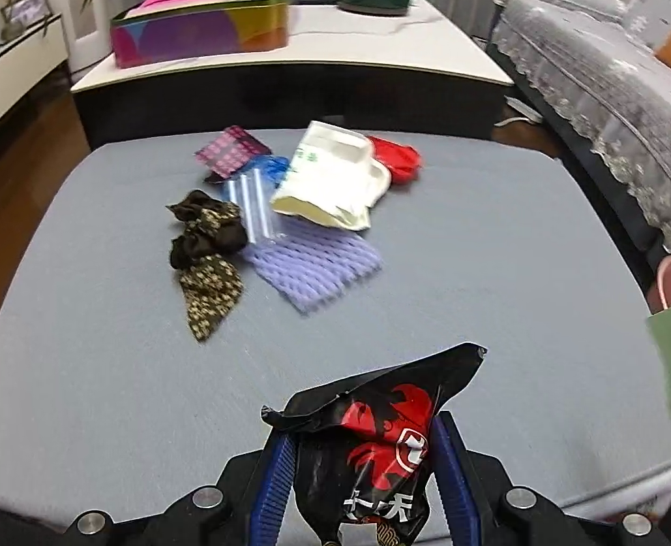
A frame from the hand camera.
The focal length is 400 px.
The distance from the camera to point (163, 191) is 0.416m.
Straight-line distance, point (68, 215) to point (408, 459): 0.464m.
Looking at point (138, 390) and point (259, 158), the camera sits closer to point (138, 390).
From the viewpoint of this photo, point (68, 215) is 0.395m away.
The image puts point (207, 19) at a depth of 0.411m.
Point (456, 269) appears at a camera distance of 0.357m.
